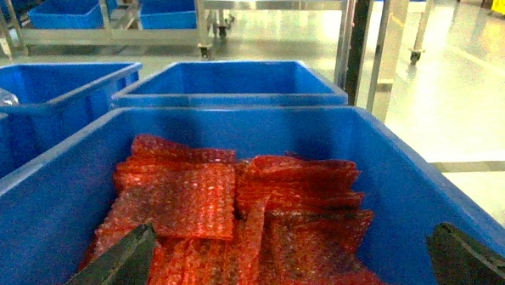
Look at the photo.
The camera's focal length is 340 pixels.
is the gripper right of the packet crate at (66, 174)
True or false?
True.
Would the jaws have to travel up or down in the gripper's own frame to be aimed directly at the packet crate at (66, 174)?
Go down.
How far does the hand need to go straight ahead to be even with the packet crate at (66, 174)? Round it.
It's 7 in.
